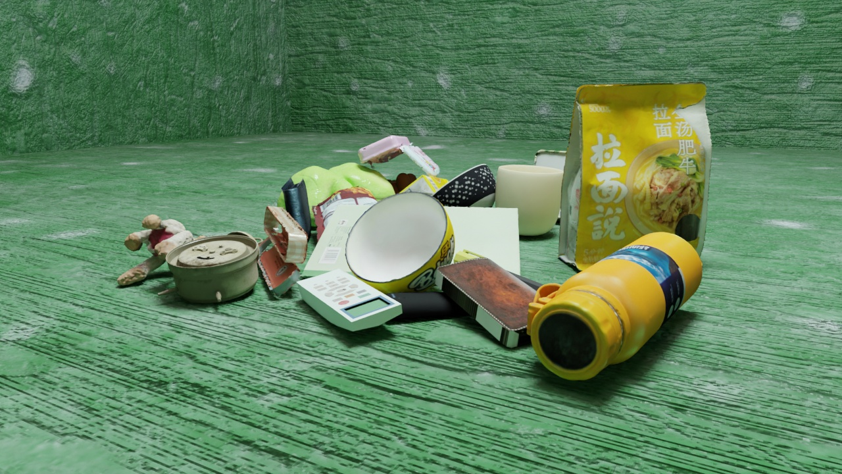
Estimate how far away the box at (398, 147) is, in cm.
109.1
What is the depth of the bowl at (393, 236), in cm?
64.8
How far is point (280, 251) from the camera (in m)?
0.69
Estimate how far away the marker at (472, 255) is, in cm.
65.2
